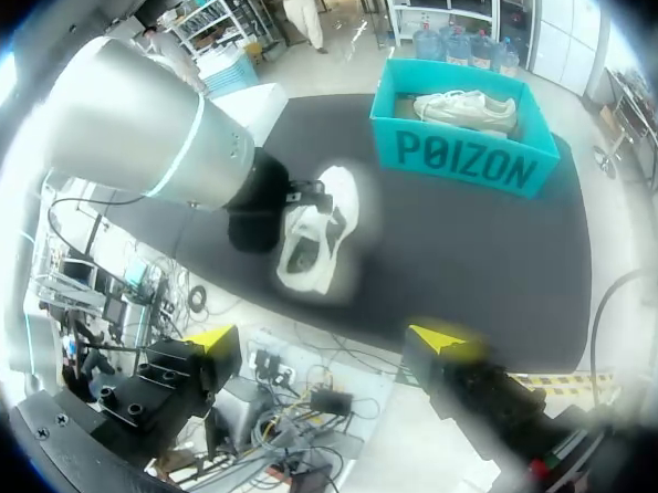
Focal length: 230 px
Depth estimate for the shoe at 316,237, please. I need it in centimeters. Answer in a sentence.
It's 43.4cm away.
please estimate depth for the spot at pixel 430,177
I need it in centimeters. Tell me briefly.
Depth: 48.9cm.
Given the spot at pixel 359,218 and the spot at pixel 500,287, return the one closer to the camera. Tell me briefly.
Closer: the spot at pixel 500,287
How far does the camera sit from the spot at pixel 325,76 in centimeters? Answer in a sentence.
The camera is 200.2cm from the spot at pixel 325,76.
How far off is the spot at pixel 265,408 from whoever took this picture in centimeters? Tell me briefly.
Close to 95.5cm.
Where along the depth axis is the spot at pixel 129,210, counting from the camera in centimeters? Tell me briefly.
Close to 91.3cm.
